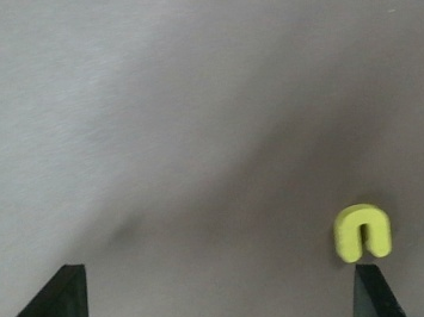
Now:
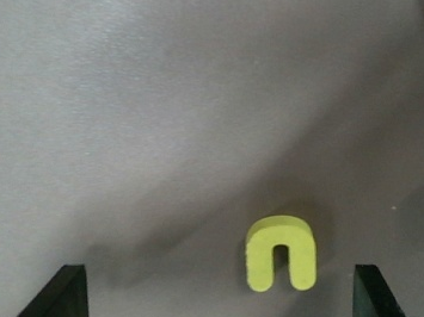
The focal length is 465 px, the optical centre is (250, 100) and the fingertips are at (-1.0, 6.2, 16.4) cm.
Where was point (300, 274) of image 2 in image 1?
[379, 245]
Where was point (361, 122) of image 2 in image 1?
[406, 129]
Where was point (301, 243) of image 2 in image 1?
[378, 222]
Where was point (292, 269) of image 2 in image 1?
[372, 242]
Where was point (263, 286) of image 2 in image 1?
[354, 256]
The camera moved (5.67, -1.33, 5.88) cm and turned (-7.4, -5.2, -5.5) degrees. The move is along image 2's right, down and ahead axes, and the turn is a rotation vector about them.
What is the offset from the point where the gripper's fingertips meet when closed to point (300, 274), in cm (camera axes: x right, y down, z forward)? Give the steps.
In image 1: (379, 245)
Lens distortion: small
With the camera's turn undone = (379, 245) rotated by (7.4, 5.2, 5.5) degrees = (409, 198)
Parallax in x = 409 - 300 = 109 px
Pixels from centre = 409 - 250 = 159 px
Depth = (focal length * move right - pixels from centre * move ahead) / parallax = (465 * 5.67 - 159 * 5.88) / 109 = (2636.55 - 934.92) / 109 = 1701.63 / 109 = 15.6 cm
Right of the camera = (x - centre x) * depth / focal length = (300 - 250) * 15.6 / 465 = 1.7 cm
Down from the camera = (y - centre y) * depth / focal length = (274 - 100) * 15.6 / 465 = 5.8 cm
Offset = (right, down, depth) - fingertips = (1.7, 5.8, 15.6) - (-1.0, 6.2, 16.4) = (2.7, -0.4, -0.8) cm
If I closed now, would that point be between the fingertips? maybe
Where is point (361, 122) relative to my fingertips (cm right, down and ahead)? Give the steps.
In image 1: (406, 129)
Lens distortion: small
With the camera's turn undone = (406, 129) rotated by (7.4, 5.2, 5.5) degrees = (453, 86)
Parallax in x = 453 - 361 = 92 px
Pixels from centre = 453 - 250 = 203 px
Depth = (focal length * move right - pixels from centre * move ahead) / parallax = (465 * 5.67 - 203 * 5.88) / 92 = (2636.55 - 1193.64) / 92 = 1442.91 / 92 = 15.7 cm
Right of the camera = (x - centre x) * depth / focal length = (361 - 250) * 15.7 / 465 = 3.7 cm
Down from the camera = (y - centre y) * depth / focal length = (122 - 100) * 15.7 / 465 = 0.7 cm
Offset = (right, down, depth) - fingertips = (3.7, 0.7, 15.7) - (-1.0, 6.2, 16.4) = (4.7, -5.5, -0.7) cm
If I closed now, would that point be between the fingertips? no
